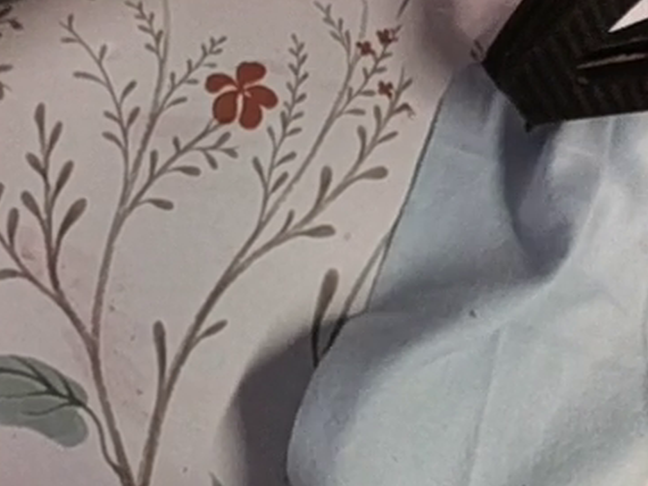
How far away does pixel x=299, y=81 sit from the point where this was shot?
4.7 in
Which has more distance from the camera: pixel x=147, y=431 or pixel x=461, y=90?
Pixel x=461, y=90
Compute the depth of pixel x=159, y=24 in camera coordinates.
4.3 in
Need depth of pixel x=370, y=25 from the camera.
5.1 in
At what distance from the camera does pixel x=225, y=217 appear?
4.2 in
